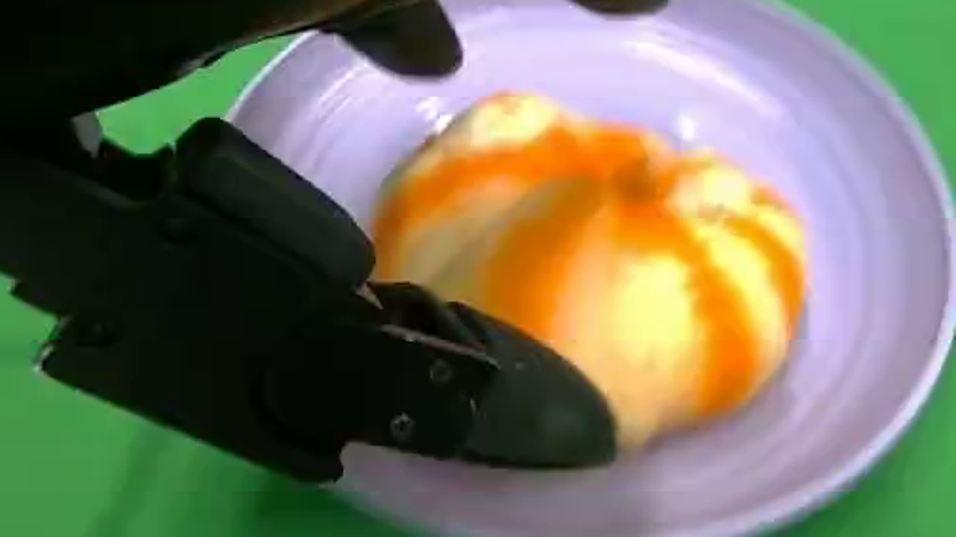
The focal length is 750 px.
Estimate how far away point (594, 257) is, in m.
0.162
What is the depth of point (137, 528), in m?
0.165
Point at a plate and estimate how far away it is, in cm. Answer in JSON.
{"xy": [858, 175], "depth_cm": 22.3}
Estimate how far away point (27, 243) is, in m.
0.076
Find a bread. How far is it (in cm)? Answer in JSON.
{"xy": [611, 253], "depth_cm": 16.3}
